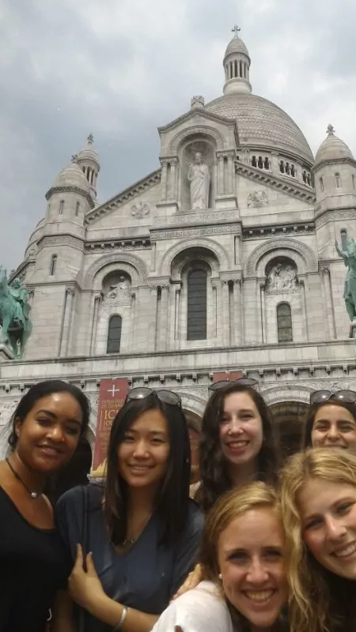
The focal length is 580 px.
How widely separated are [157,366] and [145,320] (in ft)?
18.5

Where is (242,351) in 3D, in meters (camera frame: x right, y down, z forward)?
(1.85, 1.01, 16.48)

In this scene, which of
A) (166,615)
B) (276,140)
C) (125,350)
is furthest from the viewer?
(276,140)

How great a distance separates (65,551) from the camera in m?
3.21

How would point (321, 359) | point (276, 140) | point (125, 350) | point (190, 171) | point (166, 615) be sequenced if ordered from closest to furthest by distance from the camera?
point (166, 615), point (321, 359), point (125, 350), point (190, 171), point (276, 140)

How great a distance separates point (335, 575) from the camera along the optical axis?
2796mm

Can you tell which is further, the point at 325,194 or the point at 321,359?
the point at 325,194

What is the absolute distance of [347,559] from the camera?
2.67m

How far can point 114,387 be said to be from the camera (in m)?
16.5

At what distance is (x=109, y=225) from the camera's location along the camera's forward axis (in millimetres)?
25442

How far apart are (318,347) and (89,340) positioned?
386 inches

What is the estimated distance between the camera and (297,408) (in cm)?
1567

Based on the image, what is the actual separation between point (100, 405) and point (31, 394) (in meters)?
12.7

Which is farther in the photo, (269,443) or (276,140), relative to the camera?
(276,140)

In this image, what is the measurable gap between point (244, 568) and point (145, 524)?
1059 millimetres

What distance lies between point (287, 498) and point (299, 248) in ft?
68.5

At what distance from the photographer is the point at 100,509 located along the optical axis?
351 cm

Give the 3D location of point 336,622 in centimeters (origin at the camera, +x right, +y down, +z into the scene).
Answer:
(72, 140, 260)

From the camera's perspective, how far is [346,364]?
1552cm

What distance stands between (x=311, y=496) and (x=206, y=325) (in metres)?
19.2

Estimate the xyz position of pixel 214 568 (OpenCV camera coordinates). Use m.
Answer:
(0.17, 1.16, 2.65)

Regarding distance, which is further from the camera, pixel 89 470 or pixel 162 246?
pixel 162 246

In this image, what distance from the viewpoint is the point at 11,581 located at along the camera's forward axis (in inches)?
115
